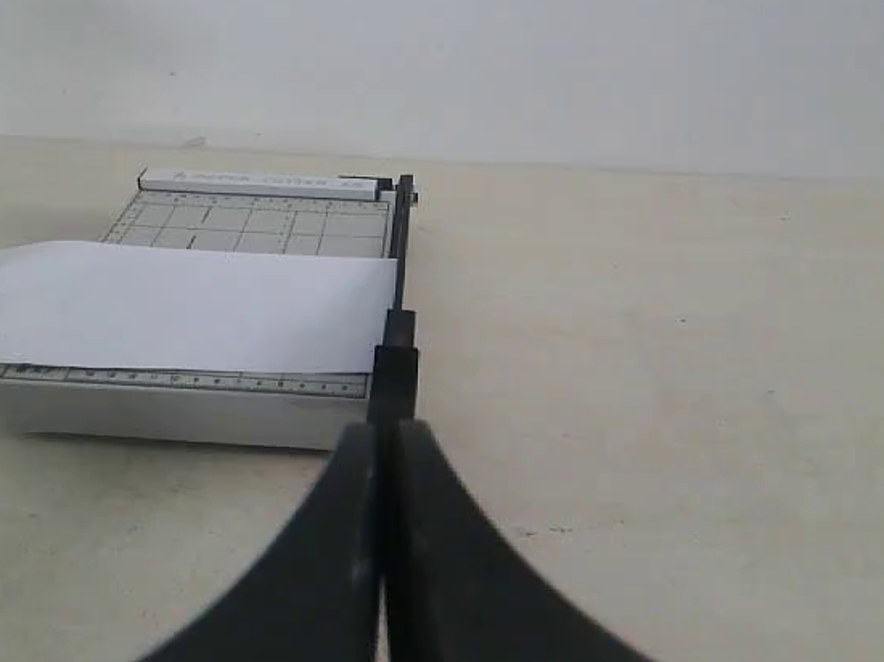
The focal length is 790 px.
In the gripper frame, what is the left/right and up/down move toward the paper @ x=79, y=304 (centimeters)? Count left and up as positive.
(15.9, -9.2)

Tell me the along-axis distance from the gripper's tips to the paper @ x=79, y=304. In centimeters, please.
28.5

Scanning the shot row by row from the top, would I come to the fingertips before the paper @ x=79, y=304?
no

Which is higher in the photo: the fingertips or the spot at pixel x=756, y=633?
the fingertips

